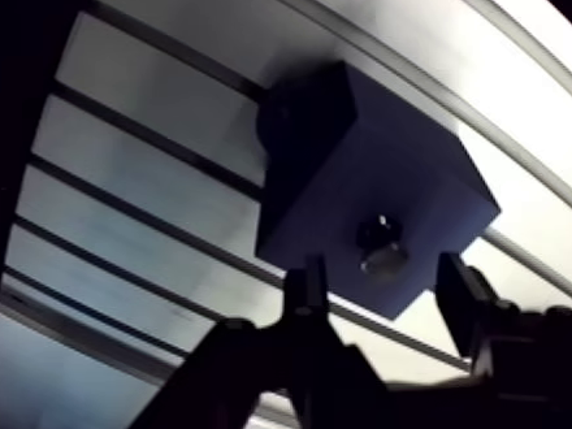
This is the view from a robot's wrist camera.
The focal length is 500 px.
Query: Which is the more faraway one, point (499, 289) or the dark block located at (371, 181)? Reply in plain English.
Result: Looks like point (499, 289).
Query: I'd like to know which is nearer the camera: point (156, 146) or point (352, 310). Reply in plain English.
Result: I'd say point (156, 146).
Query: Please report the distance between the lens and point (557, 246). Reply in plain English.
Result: Its depth is about 28.7 cm.
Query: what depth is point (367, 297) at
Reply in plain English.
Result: That's 21.9 cm.
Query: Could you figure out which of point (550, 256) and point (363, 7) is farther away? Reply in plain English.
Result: My answer is point (550, 256).
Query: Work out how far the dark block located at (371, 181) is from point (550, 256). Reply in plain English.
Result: My estimate is 18.0 cm.
